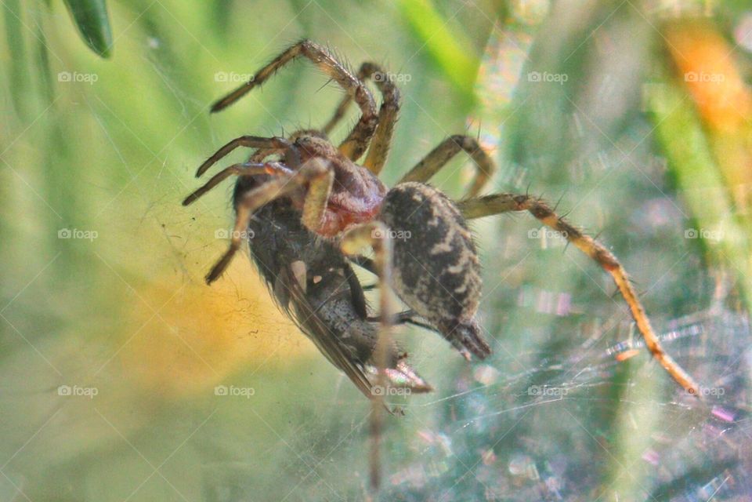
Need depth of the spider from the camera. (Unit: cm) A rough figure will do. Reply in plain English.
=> Its depth is about 5 cm.
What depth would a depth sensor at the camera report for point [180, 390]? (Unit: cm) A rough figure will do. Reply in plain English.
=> 5 cm from the camera.
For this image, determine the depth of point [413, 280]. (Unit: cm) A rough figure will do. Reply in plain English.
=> Its depth is about 5 cm.
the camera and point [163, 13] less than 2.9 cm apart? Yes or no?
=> No.
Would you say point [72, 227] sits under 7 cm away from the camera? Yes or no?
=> Yes.
